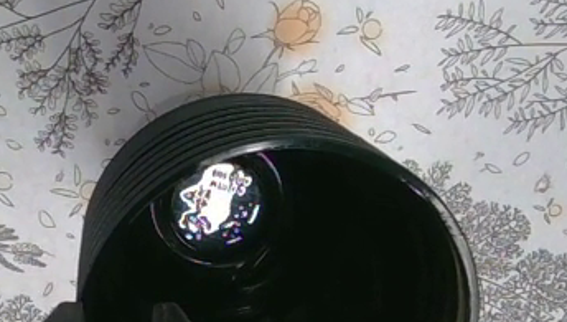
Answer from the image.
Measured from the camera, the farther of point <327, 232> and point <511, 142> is point <511, 142>.
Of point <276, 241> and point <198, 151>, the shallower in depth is point <198, 151>.
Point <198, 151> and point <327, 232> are nine centimetres apart.
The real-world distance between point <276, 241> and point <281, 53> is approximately eight centimetres.
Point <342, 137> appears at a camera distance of fifteen centimetres.
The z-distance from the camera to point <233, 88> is twenty-nine centimetres.
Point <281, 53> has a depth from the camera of twenty-nine centimetres.
